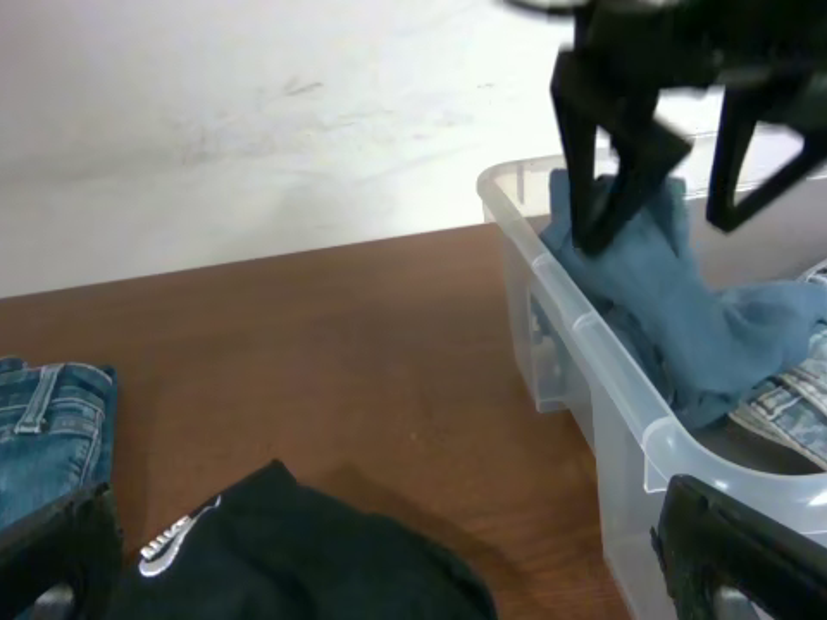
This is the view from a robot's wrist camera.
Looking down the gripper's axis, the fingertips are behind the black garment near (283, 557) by 9.7 centimeters.
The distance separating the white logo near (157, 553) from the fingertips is 18.2 centimeters.
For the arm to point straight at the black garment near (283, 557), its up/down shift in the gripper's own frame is 12.6 centimeters down.
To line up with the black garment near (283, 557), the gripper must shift left.
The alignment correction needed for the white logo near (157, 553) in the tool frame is 9.9 centimeters left and 12.1 centimeters down.
